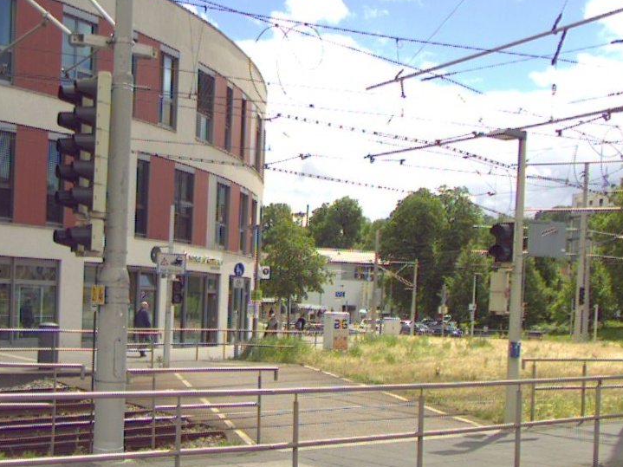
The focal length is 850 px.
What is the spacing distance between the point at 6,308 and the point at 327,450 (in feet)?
59.5

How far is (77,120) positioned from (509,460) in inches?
214

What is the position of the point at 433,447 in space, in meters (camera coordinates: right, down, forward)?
(1.35, 2.37, 10.15)

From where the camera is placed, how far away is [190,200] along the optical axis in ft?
111

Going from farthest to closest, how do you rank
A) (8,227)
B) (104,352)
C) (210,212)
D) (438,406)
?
1. (210,212)
2. (8,227)
3. (438,406)
4. (104,352)

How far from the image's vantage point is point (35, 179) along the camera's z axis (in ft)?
85.1

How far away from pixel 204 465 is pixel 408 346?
22.2 m

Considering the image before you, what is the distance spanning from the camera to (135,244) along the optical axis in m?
30.2

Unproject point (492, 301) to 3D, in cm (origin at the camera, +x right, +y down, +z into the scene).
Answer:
(249, 96, 1309)

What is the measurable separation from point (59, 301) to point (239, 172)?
1457cm

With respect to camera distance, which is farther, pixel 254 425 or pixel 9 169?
pixel 9 169

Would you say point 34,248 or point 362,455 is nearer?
point 362,455

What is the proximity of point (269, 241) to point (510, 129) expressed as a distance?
47.4 m

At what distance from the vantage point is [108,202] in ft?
28.8

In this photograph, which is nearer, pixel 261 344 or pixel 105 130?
pixel 105 130

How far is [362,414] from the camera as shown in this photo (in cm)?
1288

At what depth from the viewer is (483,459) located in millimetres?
9392

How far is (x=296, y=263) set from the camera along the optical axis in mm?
57164

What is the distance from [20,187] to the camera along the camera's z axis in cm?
2542

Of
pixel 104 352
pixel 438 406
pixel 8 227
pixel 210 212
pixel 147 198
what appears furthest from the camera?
pixel 210 212

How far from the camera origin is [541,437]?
11.3m

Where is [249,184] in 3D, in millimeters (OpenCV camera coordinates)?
(-3092, -2303, 42086)

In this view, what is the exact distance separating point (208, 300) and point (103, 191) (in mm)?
27889
